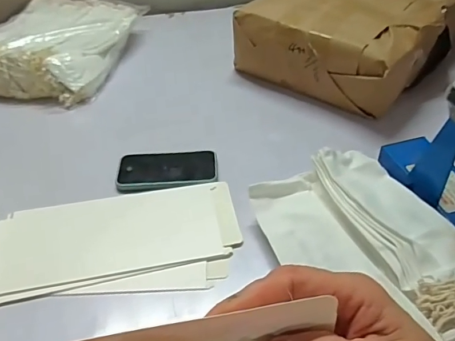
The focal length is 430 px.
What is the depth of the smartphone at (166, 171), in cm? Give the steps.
Opposite edges: (117, 175), (217, 169)
Actual span parallel to the image plane ~ 16.0 cm
Span in pixels = sqrt((217 - 117)**2 + (175 - 169)**2) = 100 px
Distance from the camera = focal length * actual span / span in pixels = 430 * 16.0 / 100 = 68.8 cm
